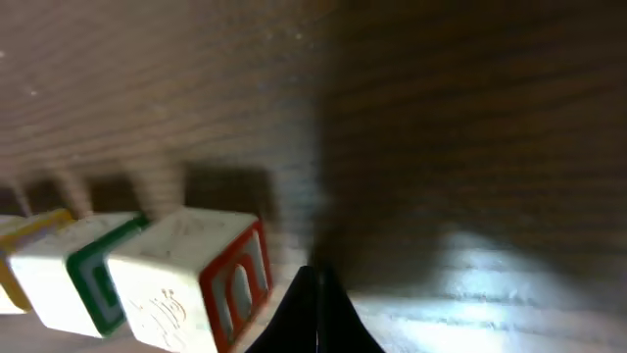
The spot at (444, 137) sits 7 centimetres from the camera.
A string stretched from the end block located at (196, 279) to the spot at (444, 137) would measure 6 centimetres.
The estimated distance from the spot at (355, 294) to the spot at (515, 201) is 5 centimetres.
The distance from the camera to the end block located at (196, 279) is 7 centimetres.
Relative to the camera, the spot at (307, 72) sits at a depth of 8 centimetres.
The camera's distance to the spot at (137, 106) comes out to 10 centimetres.
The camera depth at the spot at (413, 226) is 8 centimetres.
